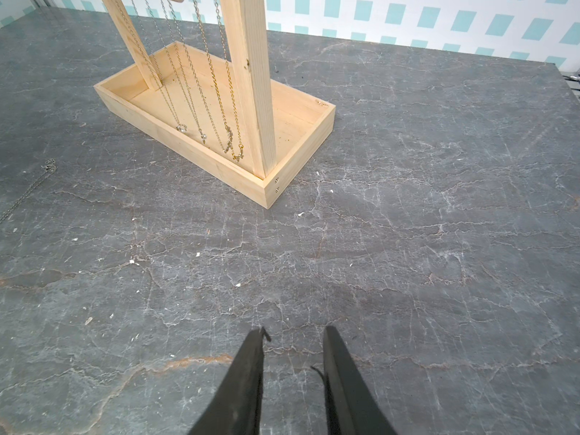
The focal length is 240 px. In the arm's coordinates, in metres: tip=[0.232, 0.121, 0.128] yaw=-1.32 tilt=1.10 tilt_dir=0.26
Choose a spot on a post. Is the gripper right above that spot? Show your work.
Post: pixel (258, 97)
Spot straight below the gripper: (295, 376)
Offset right in the image ≈ -0.029 m
Offset up in the image ≈ 0.166 m
Image right, in the arm's axes = (cos(yaw), sin(yaw)) = (cos(-1.32), sin(-1.32)) = (0.248, -0.969)
Image up, in the arm's axes = (-sin(yaw), cos(yaw)) = (0.969, 0.248)
Move = offset right × image right + offset up × image up = -0.029 × (0.248, -0.969) + 0.166 × (0.969, 0.248) = (0.154, 0.069) m
Goal = tip + move = (0.232, 0.121) + (0.154, 0.069) = (0.386, 0.190) m
Length of the move = √(0.154² + 0.069²) = 0.169 m
Lined up (within 0.02 m)? 0.169 ≥ 0.02, so no
